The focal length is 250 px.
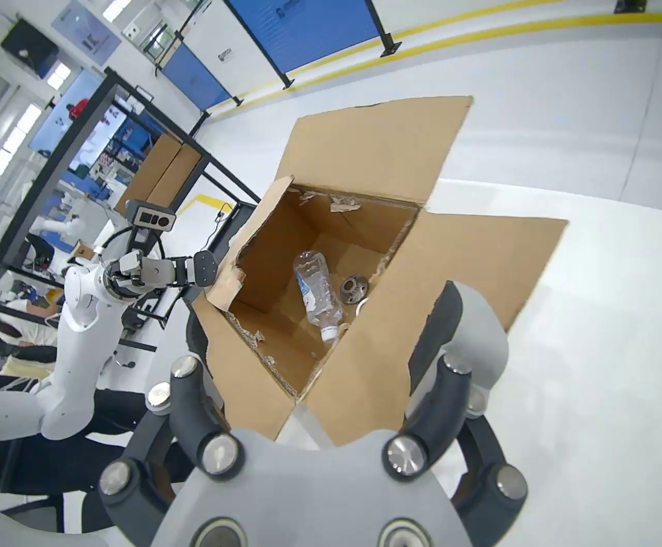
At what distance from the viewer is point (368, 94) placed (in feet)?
5.888

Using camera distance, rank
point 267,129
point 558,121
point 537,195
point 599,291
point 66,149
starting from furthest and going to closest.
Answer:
point 267,129
point 558,121
point 66,149
point 537,195
point 599,291

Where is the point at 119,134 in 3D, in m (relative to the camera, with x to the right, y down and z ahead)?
(-2.405, -1.626, 2.760)

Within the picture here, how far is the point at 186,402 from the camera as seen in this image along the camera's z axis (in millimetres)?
68

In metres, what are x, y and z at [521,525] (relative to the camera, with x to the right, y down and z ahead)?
(0.195, 0.248, 0.223)

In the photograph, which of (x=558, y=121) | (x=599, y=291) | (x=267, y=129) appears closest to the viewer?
(x=599, y=291)

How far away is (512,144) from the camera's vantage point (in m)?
1.037

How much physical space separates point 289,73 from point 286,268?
2928mm

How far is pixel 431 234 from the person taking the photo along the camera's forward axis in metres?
0.225

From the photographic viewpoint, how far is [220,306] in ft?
1.248

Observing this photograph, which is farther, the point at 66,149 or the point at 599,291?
the point at 66,149

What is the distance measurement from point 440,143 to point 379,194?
7.9 centimetres

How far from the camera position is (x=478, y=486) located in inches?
2.45

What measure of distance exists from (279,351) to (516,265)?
28.9 cm

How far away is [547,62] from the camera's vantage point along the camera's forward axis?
3.607 feet

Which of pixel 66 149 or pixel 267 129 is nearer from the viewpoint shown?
pixel 66 149

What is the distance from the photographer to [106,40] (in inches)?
91.21

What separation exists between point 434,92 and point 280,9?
61.46 inches

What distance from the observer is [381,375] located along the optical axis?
0.203m

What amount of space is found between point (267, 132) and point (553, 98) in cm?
225.4

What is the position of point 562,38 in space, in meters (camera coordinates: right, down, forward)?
(1.242, -1.234, 1.101)

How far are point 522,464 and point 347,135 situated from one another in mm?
438

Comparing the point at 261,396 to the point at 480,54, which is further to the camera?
the point at 480,54
